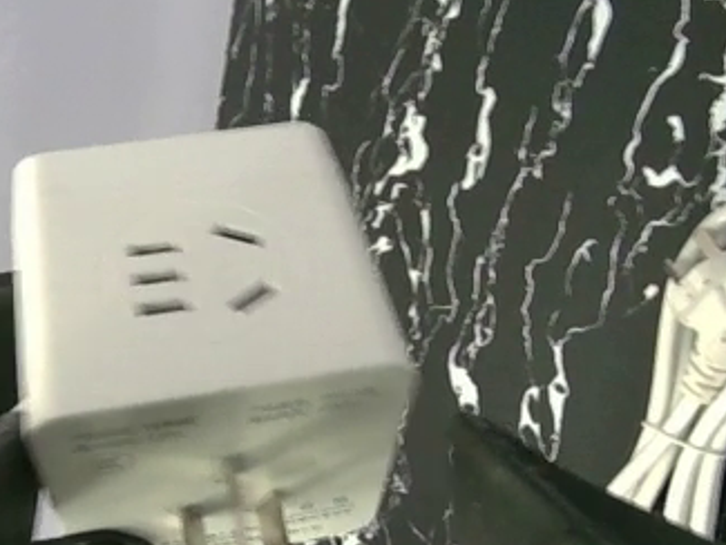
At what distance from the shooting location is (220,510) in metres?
0.140

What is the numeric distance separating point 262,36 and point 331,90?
0.103m

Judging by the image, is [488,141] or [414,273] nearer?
[488,141]

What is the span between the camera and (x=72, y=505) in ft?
0.438

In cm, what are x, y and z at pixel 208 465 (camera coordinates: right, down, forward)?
(-2.4, 3.0, 13.1)

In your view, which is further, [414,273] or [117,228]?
[414,273]

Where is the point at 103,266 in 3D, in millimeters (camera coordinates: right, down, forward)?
(-41, -1, 134)

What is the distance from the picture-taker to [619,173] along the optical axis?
40.1cm

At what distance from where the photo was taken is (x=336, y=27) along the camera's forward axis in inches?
22.39

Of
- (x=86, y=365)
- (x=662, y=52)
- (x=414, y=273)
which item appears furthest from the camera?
(x=414, y=273)

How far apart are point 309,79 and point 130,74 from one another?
193 mm

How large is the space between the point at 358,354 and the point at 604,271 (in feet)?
0.983

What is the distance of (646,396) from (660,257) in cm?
5.9

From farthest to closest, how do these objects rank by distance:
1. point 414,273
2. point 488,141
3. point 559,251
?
point 414,273, point 488,141, point 559,251

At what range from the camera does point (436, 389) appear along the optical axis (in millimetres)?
491

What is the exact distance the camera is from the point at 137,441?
124 mm

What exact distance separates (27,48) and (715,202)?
0.508 metres

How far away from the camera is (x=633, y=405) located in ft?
1.289

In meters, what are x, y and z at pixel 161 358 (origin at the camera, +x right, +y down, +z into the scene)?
(-0.029, 0.012, 0.123)

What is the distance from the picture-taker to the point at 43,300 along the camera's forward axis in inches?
5.11

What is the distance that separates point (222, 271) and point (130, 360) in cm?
2.0

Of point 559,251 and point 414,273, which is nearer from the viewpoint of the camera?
point 559,251

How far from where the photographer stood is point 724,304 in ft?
1.068
